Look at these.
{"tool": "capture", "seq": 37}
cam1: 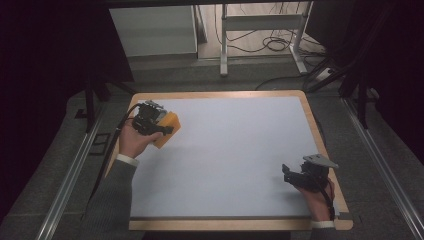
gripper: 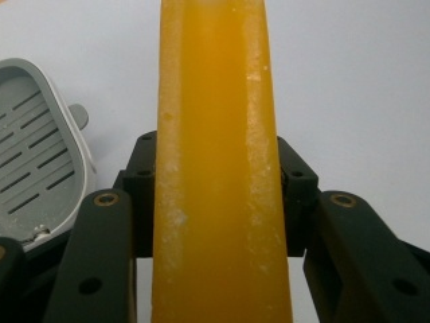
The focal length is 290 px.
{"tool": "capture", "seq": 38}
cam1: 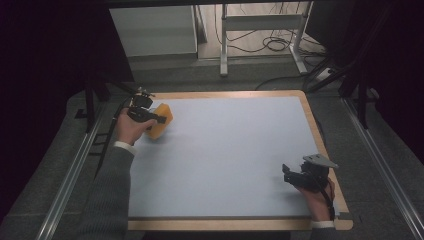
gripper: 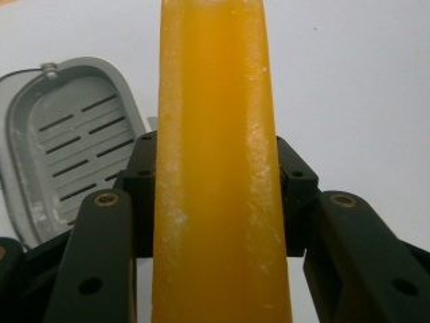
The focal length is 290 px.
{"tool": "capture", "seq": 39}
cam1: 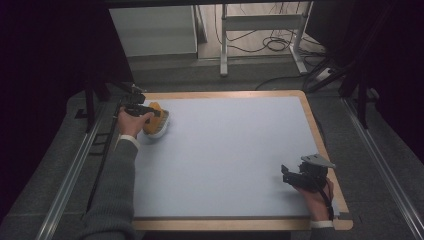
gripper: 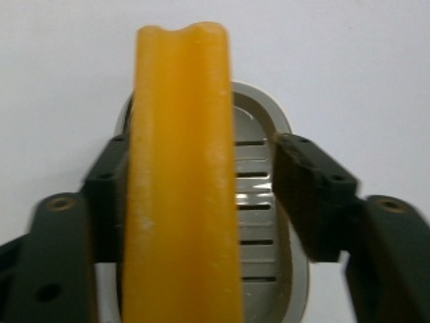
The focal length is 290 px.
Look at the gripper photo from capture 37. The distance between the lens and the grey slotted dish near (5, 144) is 0.188m.
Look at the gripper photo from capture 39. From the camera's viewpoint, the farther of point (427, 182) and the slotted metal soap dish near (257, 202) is point (427, 182).
